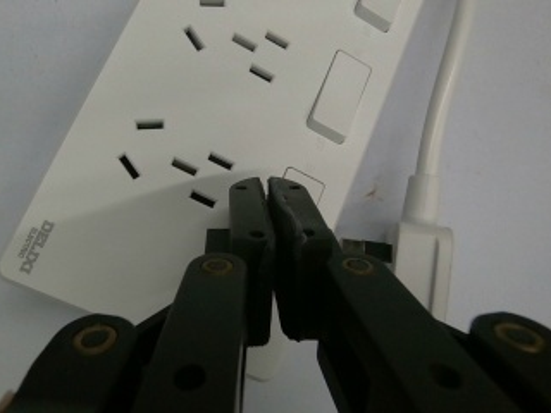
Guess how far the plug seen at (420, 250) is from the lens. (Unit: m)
About 0.124m.
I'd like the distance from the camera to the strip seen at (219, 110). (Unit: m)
About 0.115m.
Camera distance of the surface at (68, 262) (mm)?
About 99mm.
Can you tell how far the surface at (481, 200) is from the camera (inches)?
About 6.7in.
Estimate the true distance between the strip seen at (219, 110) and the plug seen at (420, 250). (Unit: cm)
About 7.8cm.
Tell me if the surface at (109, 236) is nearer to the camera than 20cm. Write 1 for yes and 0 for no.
1
